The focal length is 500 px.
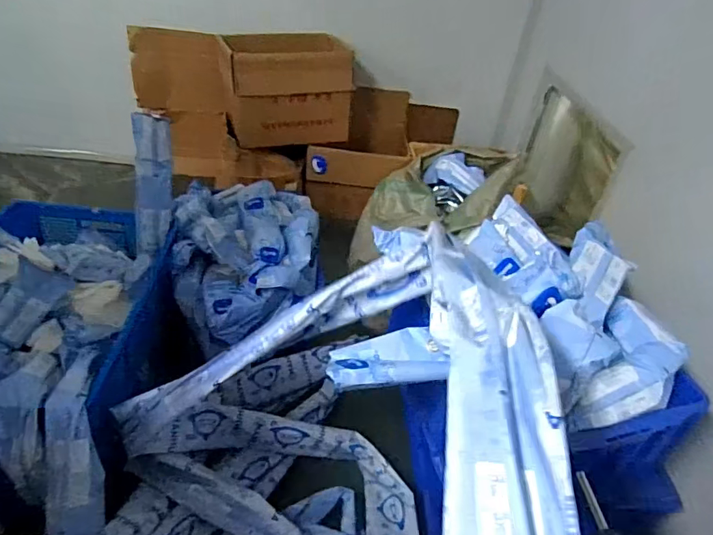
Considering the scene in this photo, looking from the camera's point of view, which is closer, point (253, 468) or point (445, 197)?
point (253, 468)

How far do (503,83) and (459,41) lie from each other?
13.26 inches

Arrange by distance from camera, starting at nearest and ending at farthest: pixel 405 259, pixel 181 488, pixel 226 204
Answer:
1. pixel 405 259
2. pixel 181 488
3. pixel 226 204

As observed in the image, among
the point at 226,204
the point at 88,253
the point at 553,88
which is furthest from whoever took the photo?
the point at 553,88

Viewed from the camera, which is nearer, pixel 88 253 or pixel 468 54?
pixel 88 253

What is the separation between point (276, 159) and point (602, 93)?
1.431 meters

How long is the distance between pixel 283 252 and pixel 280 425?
0.535 metres

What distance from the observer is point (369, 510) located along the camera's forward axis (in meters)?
1.351

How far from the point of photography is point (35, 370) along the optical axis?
44.08 inches

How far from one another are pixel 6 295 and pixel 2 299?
17 mm

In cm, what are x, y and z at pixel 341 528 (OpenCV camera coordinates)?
(-4.1, 69.5, 132.8)

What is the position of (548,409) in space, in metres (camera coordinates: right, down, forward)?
(0.189, 0.141, 0.493)

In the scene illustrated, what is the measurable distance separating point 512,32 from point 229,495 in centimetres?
229.2

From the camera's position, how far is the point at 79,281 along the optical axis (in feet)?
4.371

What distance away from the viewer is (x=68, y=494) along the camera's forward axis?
3.354 ft

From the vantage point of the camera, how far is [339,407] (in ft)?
5.530

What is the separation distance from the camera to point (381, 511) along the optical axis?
133.8 centimetres

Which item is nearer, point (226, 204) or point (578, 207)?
point (226, 204)

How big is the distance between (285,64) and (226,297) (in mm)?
1221

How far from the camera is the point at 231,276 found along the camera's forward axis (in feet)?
5.232

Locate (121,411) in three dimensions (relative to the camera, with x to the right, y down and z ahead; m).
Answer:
(-0.535, 0.326, 1.134)

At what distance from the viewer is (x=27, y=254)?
50.70 inches

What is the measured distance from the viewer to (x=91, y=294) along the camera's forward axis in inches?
53.49
